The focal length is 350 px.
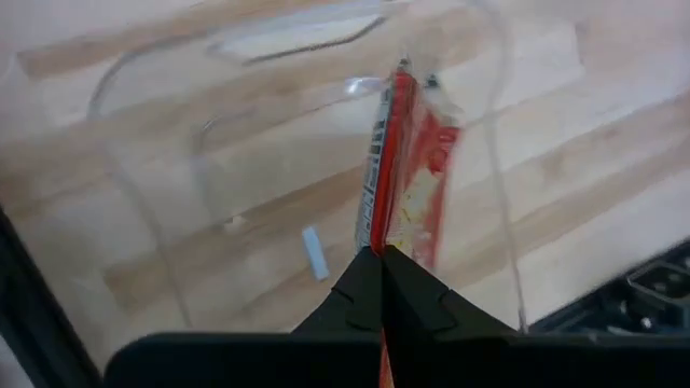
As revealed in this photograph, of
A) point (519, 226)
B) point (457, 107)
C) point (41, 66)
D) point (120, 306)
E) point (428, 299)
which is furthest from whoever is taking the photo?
point (519, 226)

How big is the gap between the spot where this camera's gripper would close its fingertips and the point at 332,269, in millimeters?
148

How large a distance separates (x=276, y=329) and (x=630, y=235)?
0.320 metres

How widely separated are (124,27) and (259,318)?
0.663 feet

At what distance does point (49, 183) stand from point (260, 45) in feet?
0.498

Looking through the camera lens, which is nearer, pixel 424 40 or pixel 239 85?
pixel 239 85

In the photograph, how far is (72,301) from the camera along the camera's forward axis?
21.7 cm

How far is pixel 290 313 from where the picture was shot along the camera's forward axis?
249mm

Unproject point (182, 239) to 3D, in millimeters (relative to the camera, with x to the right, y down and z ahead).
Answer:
(-108, 28, 227)

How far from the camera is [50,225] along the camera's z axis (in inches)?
8.22

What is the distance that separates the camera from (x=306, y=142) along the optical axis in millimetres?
236

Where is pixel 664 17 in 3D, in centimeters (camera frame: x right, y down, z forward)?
(27.0, -15.3, 29.5)

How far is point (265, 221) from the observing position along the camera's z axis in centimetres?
23.7

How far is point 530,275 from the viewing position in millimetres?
293

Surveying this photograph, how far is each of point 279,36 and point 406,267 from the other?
0.630 feet

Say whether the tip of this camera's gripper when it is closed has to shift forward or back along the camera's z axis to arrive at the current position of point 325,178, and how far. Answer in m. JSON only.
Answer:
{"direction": "forward", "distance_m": 0.133}

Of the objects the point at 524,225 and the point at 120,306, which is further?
the point at 524,225

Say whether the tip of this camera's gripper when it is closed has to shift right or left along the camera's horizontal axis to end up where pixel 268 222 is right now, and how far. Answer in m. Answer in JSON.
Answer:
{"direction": "left", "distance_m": 0.064}

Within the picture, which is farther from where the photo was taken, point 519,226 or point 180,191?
point 519,226

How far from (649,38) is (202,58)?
35.9 cm

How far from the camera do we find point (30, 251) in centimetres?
20.8

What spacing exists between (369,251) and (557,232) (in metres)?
0.261

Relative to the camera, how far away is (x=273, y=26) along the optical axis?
22.2cm

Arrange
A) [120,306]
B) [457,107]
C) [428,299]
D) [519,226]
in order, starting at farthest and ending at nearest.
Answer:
1. [519,226]
2. [457,107]
3. [120,306]
4. [428,299]

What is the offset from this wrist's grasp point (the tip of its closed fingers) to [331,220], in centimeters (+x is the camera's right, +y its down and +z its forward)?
(-2.2, -0.3, 13.7)

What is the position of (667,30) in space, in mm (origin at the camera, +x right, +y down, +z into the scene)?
(275, -143, 298)

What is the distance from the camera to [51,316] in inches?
8.19
